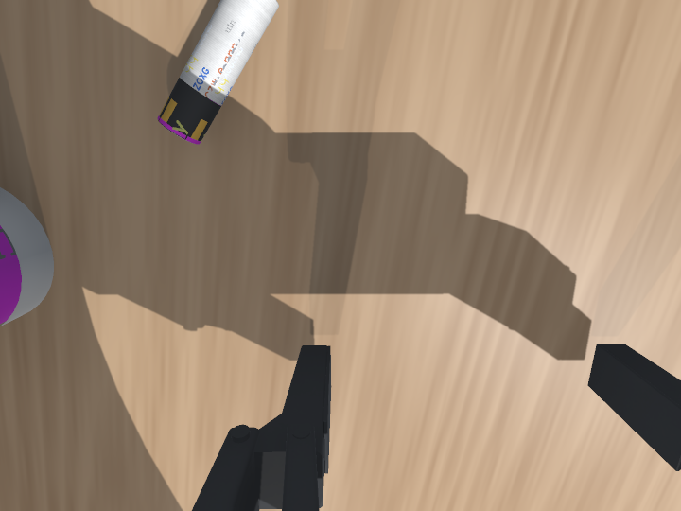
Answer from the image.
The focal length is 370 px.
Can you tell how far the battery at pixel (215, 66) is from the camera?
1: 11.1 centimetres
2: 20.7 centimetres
1
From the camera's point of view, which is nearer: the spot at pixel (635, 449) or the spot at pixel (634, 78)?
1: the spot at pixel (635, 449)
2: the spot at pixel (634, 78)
2
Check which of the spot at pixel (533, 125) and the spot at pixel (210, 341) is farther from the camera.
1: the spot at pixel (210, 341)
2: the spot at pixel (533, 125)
1
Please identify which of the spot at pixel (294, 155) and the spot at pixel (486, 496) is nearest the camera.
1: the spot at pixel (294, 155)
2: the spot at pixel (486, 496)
1
